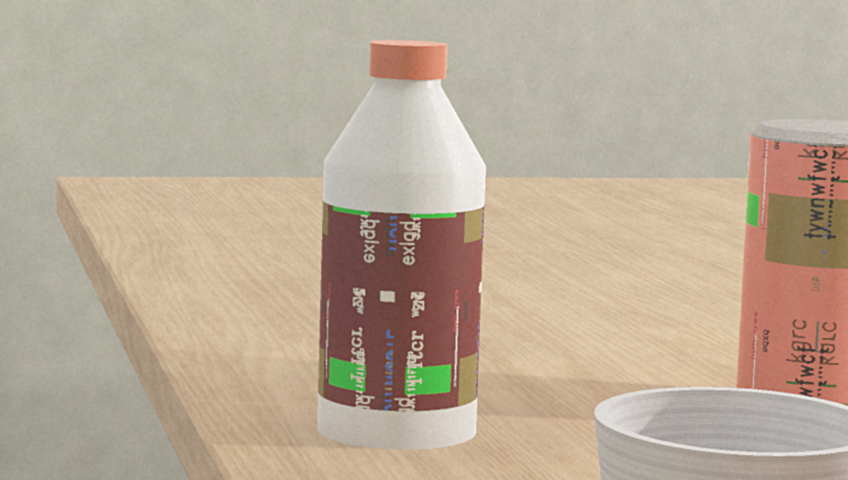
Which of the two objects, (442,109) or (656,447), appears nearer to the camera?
(656,447)

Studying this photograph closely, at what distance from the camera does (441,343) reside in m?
0.817

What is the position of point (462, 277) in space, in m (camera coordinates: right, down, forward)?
(0.015, 0.014, 0.819)

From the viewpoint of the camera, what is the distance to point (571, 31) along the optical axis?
3944 millimetres

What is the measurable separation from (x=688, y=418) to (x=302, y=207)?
0.912 meters

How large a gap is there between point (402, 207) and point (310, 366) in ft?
0.582

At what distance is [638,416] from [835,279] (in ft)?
1.030

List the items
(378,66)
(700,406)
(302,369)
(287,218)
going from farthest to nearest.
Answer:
1. (287,218)
2. (302,369)
3. (378,66)
4. (700,406)

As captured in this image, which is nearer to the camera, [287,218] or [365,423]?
[365,423]

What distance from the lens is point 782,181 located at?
0.864 m

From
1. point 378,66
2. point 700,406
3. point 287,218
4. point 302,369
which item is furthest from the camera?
point 287,218

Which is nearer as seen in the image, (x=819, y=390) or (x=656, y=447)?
(x=656, y=447)

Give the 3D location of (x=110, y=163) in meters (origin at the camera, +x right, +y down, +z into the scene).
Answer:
(-0.507, -0.124, 3.446)

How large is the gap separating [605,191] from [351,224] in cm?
81.6

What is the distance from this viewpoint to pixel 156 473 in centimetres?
357.8

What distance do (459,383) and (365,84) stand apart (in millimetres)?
2898

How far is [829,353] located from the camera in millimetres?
866

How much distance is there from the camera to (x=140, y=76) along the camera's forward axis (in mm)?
3455

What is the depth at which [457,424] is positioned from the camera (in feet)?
2.718

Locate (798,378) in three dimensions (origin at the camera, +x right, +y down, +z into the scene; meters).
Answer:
(0.153, 0.057, 0.870)

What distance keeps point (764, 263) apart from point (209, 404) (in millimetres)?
236

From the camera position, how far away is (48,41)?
3.354 m

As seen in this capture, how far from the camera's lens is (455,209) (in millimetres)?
812
